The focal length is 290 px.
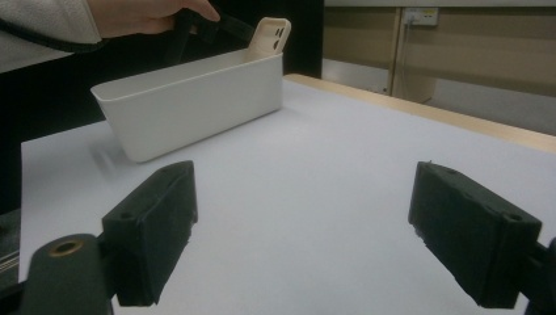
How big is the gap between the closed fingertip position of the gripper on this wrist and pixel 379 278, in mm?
150

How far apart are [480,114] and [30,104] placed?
2.256 m

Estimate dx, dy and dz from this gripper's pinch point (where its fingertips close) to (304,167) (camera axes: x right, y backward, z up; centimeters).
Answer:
(2.4, -23.6, -0.5)

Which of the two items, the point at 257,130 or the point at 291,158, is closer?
the point at 291,158

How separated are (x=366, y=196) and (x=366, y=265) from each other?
0.086 meters

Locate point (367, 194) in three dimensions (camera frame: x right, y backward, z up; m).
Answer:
(0.094, -0.297, -0.039)

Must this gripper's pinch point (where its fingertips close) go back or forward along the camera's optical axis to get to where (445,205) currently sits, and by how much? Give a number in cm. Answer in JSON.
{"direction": "back", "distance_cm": 2.6}

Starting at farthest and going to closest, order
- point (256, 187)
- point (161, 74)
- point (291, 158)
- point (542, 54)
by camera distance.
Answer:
point (542, 54) > point (161, 74) > point (291, 158) > point (256, 187)

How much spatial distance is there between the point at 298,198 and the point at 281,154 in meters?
0.094

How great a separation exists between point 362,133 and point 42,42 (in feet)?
1.374

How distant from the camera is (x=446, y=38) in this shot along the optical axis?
1.458 m

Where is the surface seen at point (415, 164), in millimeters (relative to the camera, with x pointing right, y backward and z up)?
(162, -335, -9)

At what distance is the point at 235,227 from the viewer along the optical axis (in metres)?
0.272

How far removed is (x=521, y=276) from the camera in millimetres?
69

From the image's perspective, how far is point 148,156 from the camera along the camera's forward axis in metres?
0.385

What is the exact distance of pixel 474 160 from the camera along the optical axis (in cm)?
33.1

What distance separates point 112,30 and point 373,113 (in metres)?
0.402

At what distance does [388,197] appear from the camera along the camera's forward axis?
0.952ft

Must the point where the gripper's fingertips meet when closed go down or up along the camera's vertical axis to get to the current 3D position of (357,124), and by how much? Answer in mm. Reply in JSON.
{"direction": "up", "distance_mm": 58}

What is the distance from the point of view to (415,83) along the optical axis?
6.208ft

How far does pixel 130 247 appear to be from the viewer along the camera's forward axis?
63mm

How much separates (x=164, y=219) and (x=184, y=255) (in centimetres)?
19.6

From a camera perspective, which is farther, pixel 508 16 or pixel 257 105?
pixel 508 16

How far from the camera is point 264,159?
0.371 meters

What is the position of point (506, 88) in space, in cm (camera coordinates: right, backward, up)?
(111.4, -137.5, 33.5)

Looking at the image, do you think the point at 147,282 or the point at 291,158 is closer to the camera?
the point at 147,282

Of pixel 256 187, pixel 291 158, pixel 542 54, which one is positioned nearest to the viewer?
pixel 256 187
